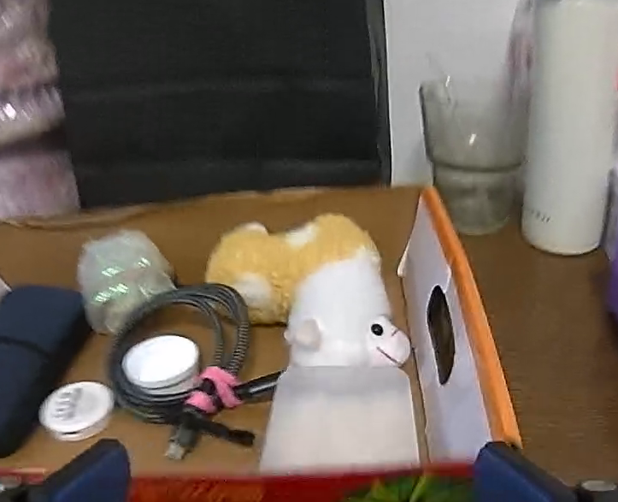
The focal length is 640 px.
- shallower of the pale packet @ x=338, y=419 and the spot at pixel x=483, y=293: the pale packet @ x=338, y=419
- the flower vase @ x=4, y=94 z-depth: 47.3 cm
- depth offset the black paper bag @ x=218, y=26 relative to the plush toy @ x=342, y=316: 11.8 cm
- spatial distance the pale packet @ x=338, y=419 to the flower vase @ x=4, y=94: 39.5 cm
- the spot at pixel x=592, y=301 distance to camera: 38.5 cm
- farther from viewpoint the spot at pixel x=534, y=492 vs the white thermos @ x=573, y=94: the white thermos @ x=573, y=94
